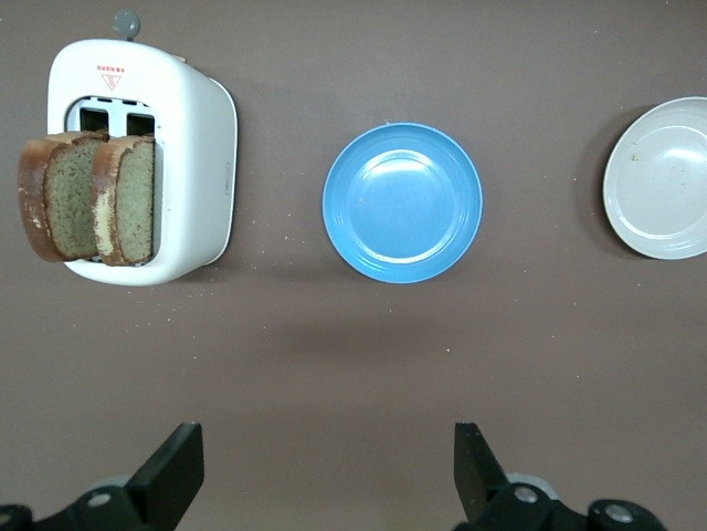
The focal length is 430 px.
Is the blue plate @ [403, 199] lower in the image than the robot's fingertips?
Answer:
No.
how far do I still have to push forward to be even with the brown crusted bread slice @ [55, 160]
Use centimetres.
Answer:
The axial distance from the jaws to the brown crusted bread slice @ [55, 160] is 17.3 centimeters.
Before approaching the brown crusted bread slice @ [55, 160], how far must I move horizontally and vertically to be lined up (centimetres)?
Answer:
Centering the claw on the brown crusted bread slice @ [55, 160] means moving it 22.2 centimeters to the left and 13.1 centimeters up.
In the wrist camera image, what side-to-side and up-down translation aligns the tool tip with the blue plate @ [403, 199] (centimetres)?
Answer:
Aiming the tool tip at the blue plate @ [403, 199] without moving forward requires 6.9 centimeters to the right and 11.8 centimeters up.
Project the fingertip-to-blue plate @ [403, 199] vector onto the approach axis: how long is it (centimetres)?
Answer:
Only counting the approach direction, the blue plate @ [403, 199] is forward of the fingertip plane by 39.5 centimeters.
